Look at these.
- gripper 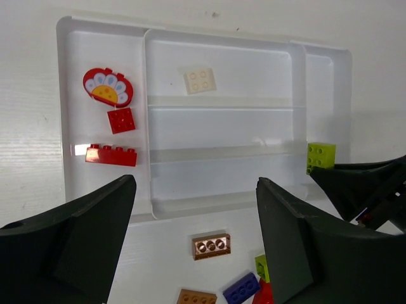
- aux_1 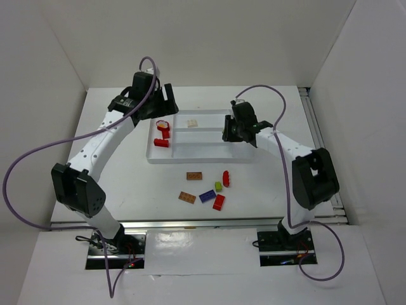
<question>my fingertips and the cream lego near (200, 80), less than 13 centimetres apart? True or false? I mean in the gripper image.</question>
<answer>False.</answer>
